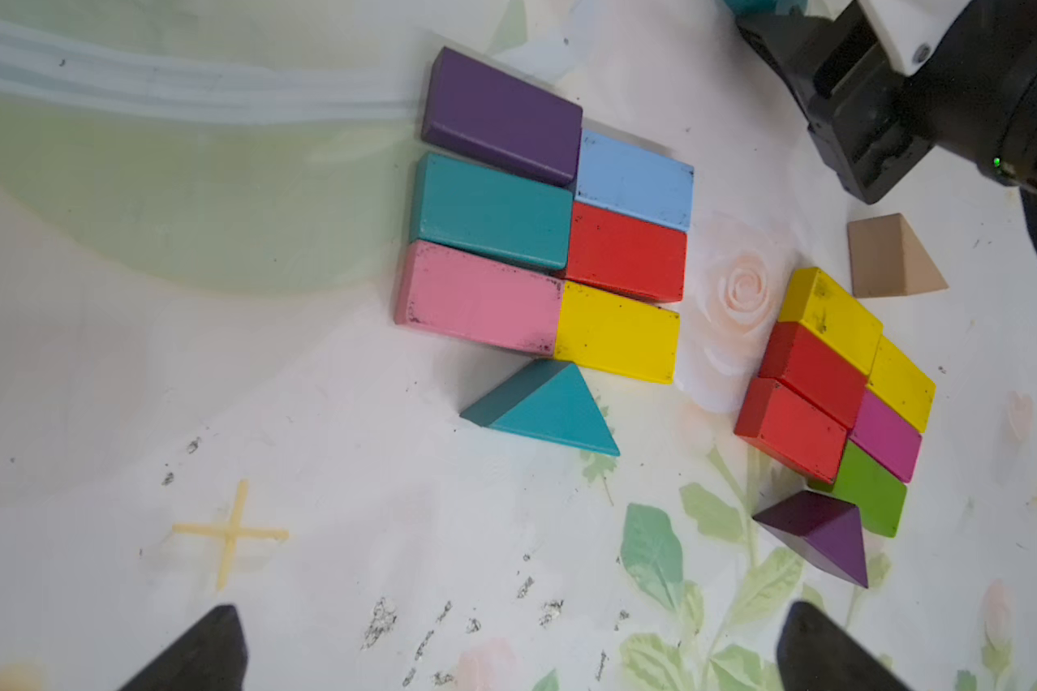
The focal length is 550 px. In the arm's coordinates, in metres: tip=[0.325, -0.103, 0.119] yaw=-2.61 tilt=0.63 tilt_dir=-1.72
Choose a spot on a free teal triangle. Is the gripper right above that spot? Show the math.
Free teal triangle: pixel (544, 404)
Going straight down, the gripper lands at: (388, 482)
Error right in the picture ≈ 0.049 m
Error up in the picture ≈ 0.027 m
Picture right, in the arm's axes = (cos(yaw), sin(yaw)) = (cos(-2.61), sin(-2.61)) = (-0.862, -0.507)
Picture up, in the arm's axes = (-sin(yaw), cos(yaw)) = (0.507, -0.862)
Move = error right × picture right + error up × picture up = 0.049 × (-0.862, -0.507) + 0.027 × (0.507, -0.862) = (-0.029, -0.048) m
Target = tip + move = (0.325, -0.103) + (-0.029, -0.048) = (0.296, -0.151) m
Length of the move = √((-0.029)² + (-0.048)²) = 0.056 m
Lined up (within 0.02 m)? 0.056 ≥ 0.02, so no
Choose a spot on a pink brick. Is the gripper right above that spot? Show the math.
Pink brick: pixel (467, 296)
Going straight down, the gripper lands at: (388, 482)
Error right in the picture ≈ 0.025 m
Error up in the picture ≈ 0.063 m
Picture right, in the arm's axes = (cos(yaw), sin(yaw)) = (cos(-2.61), sin(-2.61)) = (-0.862, -0.507)
Picture up, in the arm's axes = (-sin(yaw), cos(yaw)) = (0.507, -0.862)
Move = error right × picture right + error up × picture up = 0.025 × (-0.862, -0.507) + 0.063 × (0.507, -0.862) = (0.010, -0.067) m
Target = tip + move = (0.325, -0.103) + (0.010, -0.067) = (0.335, -0.170) m
Length of the move = √(0.010² + (-0.067)²) = 0.068 m
Lined up (within 0.02 m)? 0.068 ≥ 0.02, so no
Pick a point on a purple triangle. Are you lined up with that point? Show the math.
Purple triangle: pixel (814, 522)
Going straight down, the gripper lands at: (388, 482)
Error right in the picture ≈ 0.198 m
Error up in the picture ≈ -0.035 m
Picture right, in the arm's axes = (cos(yaw), sin(yaw)) = (cos(-2.61), sin(-2.61)) = (-0.862, -0.507)
Picture up, in the arm's axes = (-sin(yaw), cos(yaw)) = (0.507, -0.862)
Move = error right × picture right + error up × picture up = 0.198 × (-0.862, -0.507) + (-0.035) × (0.507, -0.862) = (-0.188, -0.070) m
Target = tip + move = (0.325, -0.103) + (-0.188, -0.070) = (0.137, -0.173) m
Length of the move = √((-0.188)² + (-0.070)²) = 0.201 m
Lined up (within 0.02 m)? 0.201 ≥ 0.02, so no
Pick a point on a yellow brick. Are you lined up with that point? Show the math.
Yellow brick: pixel (613, 333)
Going straight down, the gripper lands at: (388, 482)
Error right in the picture ≈ 0.089 m
Error up in the picture ≈ 0.050 m
Picture right, in the arm's axes = (cos(yaw), sin(yaw)) = (cos(-2.61), sin(-2.61)) = (-0.862, -0.507)
Picture up, in the arm's axes = (-sin(yaw), cos(yaw)) = (0.507, -0.862)
Move = error right × picture right + error up × picture up = 0.089 × (-0.862, -0.507) + 0.050 × (0.507, -0.862) = (-0.051, -0.088) m
Target = tip + move = (0.325, -0.103) + (-0.051, -0.088) = (0.274, -0.191) m
Length of the move = √((-0.051)² + (-0.088)²) = 0.102 m
Lined up (within 0.02 m)? 0.102 ≥ 0.02, so no
